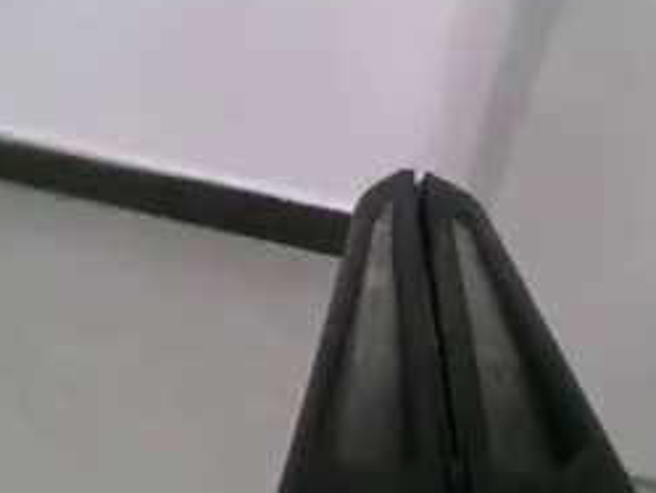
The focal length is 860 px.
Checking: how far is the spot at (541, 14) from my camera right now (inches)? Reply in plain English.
Roughly 13.6 inches.
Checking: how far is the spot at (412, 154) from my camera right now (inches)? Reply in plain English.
Roughly 28.6 inches.
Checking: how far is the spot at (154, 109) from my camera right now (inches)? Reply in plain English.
Roughly 29.8 inches.
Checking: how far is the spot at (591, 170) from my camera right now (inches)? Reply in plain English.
Roughly 15.8 inches.
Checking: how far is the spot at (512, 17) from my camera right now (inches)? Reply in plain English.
Roughly 13.7 inches.
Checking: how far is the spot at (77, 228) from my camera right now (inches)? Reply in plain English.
Roughly 33.0 inches.
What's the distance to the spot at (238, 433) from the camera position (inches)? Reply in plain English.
It's 29.4 inches away.
